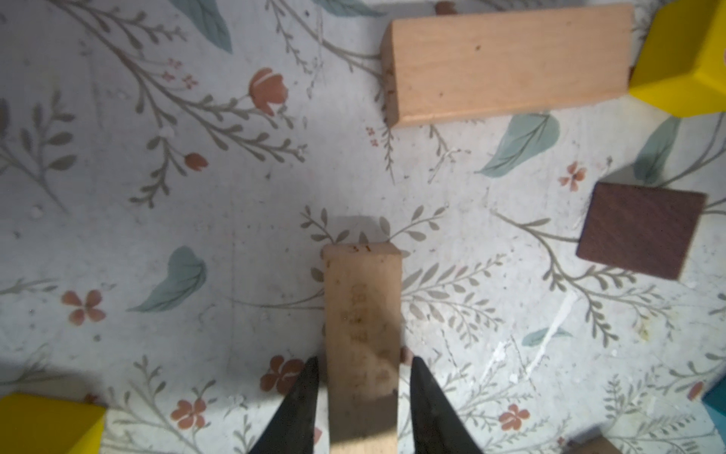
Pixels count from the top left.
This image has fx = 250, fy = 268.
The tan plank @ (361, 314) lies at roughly 8.2 centimetres from the camera.
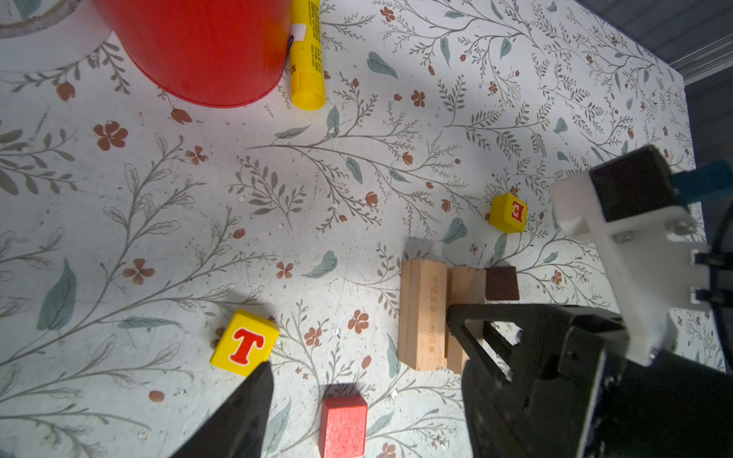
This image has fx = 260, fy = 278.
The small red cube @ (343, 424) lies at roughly 17.4 centimetres from the camera.
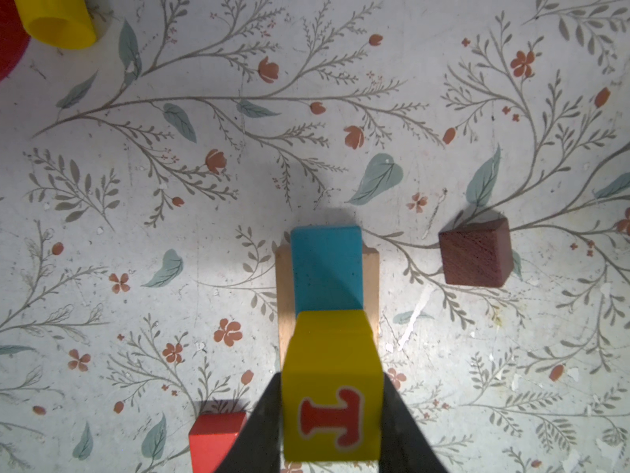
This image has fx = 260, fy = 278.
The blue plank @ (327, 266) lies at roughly 11.1 centimetres from the camera.
